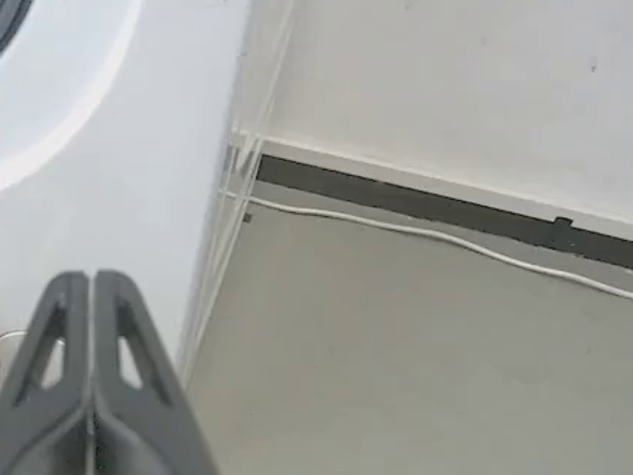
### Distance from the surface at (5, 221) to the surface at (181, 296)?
6 in

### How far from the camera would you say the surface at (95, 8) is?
17 in

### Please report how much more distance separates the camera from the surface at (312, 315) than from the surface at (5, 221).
16 in

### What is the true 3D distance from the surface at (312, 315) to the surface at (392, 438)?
7 in

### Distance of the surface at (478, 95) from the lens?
40 in

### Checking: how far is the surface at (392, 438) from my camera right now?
31 in

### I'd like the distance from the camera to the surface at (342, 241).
41 in

